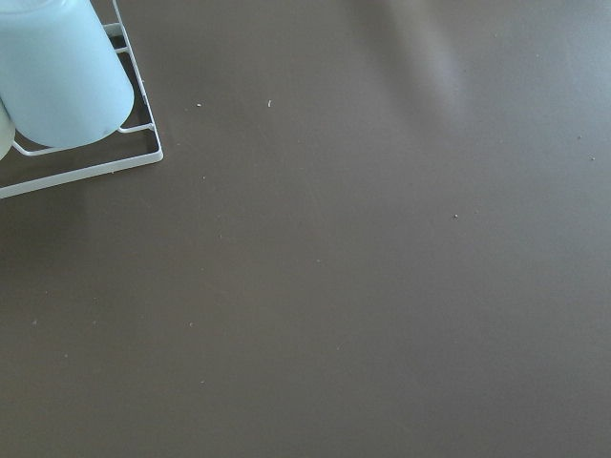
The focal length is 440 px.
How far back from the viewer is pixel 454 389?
1.180 feet

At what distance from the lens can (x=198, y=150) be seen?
381 millimetres

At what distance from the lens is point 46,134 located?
26.5 centimetres

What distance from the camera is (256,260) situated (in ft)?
1.19

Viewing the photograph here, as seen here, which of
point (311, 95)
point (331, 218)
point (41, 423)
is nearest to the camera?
point (41, 423)

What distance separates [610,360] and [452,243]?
173mm

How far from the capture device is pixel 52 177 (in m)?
0.34

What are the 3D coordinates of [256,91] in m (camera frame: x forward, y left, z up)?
(0.407, 0.045, 0.129)

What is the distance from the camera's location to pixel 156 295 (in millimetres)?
341

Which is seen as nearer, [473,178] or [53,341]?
[53,341]

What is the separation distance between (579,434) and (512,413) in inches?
2.43

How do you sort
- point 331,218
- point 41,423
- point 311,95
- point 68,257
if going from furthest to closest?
point 311,95 > point 331,218 > point 68,257 > point 41,423

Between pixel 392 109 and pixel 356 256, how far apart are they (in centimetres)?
15.3

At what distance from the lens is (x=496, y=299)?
38.9 centimetres

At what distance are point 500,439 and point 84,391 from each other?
320 millimetres

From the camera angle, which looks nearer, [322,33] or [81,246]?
[81,246]

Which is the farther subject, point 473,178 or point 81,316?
point 473,178

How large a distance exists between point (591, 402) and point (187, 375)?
33.7 cm

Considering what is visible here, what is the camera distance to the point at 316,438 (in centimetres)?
33.1

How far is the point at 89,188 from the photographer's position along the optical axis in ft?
1.17

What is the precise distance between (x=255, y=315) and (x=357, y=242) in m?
0.11

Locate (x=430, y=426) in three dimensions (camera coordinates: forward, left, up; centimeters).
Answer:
(34.8, -9.7, -15.3)

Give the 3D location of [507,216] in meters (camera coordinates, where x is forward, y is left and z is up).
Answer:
(0.415, -0.188, 0.015)
